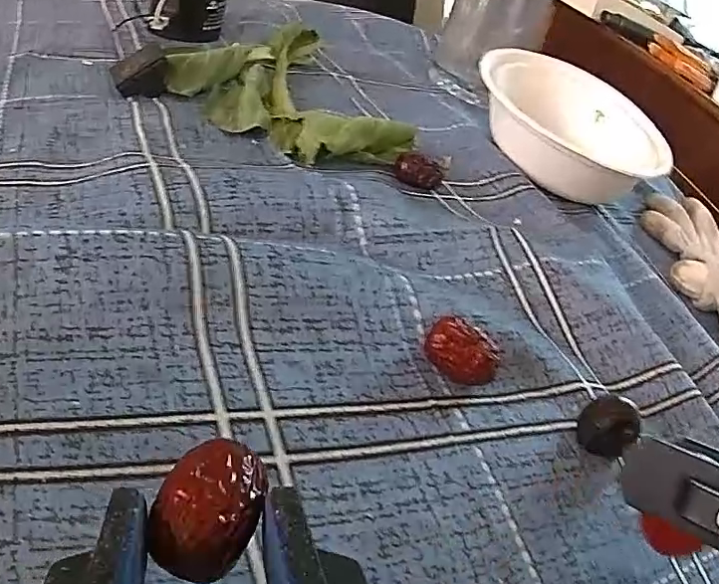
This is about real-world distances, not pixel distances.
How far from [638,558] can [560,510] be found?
38 millimetres

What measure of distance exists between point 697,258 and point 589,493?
0.793ft

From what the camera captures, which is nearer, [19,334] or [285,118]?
[19,334]

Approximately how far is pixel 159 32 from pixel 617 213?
1.170 ft

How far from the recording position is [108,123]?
282 mm

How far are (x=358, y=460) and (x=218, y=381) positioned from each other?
49 millimetres

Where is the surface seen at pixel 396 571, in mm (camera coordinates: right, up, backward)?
(13, -75, -155)

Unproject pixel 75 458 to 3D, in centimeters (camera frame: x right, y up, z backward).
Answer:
(-7.4, -4.4, -14.5)

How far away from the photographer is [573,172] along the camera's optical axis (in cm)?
37.2

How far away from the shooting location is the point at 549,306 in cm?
28.1

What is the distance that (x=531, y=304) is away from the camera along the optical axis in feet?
0.920

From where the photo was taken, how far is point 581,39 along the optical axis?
3.311 ft

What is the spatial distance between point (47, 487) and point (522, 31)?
49.5 cm

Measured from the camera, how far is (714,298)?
0.349 metres

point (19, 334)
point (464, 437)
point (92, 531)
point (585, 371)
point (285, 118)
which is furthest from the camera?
point (285, 118)

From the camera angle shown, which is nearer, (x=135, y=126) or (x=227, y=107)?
(x=135, y=126)

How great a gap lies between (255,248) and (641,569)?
182mm

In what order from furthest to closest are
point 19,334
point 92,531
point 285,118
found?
point 285,118
point 19,334
point 92,531

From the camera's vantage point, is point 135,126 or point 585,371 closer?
point 585,371

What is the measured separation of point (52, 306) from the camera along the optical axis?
17.5 cm

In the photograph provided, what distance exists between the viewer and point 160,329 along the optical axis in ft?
0.617

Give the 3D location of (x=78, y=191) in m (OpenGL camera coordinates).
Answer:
(-0.113, 0.043, -0.229)

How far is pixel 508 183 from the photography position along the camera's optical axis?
1.195 feet
